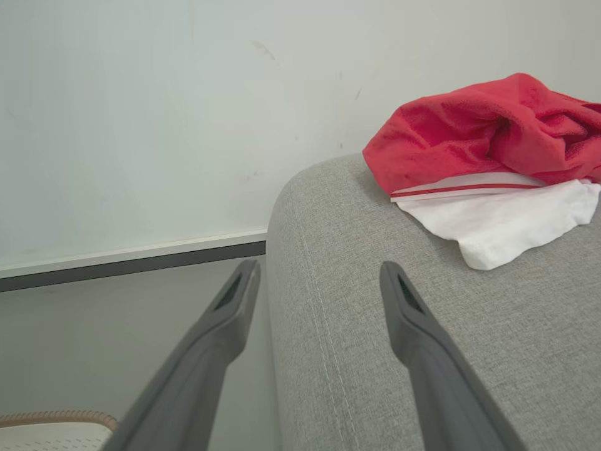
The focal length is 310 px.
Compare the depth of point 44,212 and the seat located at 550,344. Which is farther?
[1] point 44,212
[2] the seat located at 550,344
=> 1
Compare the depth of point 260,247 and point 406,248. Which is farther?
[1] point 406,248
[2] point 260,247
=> 2
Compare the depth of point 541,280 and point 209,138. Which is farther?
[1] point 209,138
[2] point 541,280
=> 1
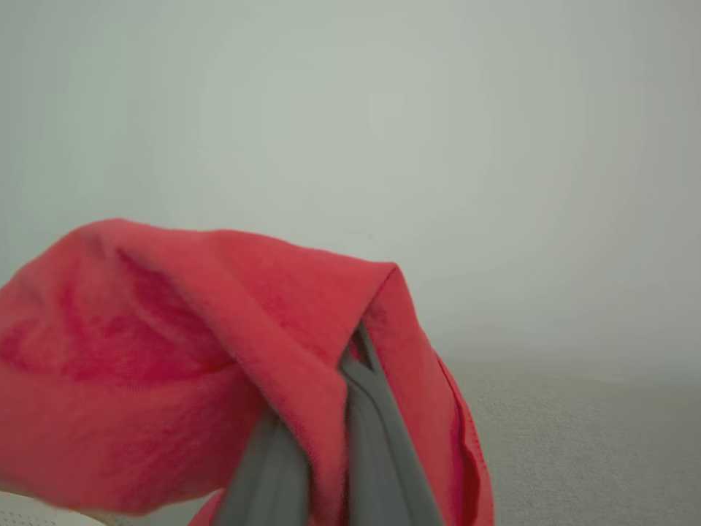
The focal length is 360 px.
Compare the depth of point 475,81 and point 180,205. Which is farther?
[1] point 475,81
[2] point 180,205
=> 2
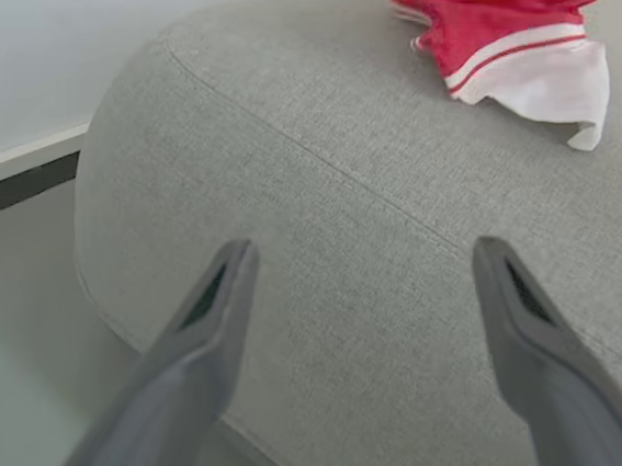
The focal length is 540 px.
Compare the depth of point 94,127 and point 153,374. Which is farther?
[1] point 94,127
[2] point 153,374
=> 1
